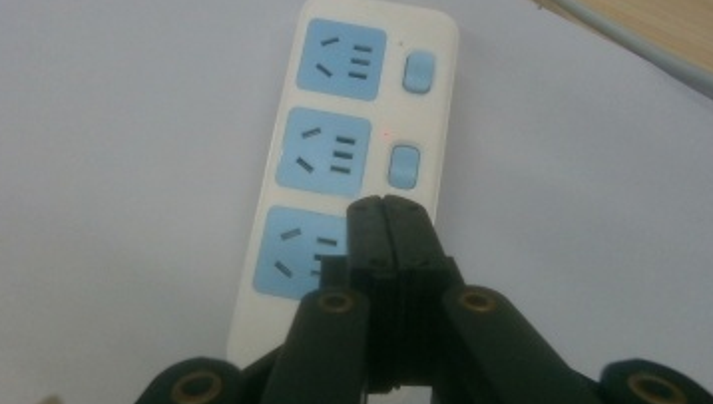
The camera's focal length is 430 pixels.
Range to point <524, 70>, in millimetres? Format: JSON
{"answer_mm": 222}
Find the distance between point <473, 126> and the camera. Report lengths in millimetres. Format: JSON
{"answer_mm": 214}
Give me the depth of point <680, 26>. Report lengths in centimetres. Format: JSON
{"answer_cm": 25.5}
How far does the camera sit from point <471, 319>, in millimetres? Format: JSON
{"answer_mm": 69}
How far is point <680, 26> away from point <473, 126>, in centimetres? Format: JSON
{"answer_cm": 15.1}
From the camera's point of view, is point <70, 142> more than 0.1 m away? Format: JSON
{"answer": true}
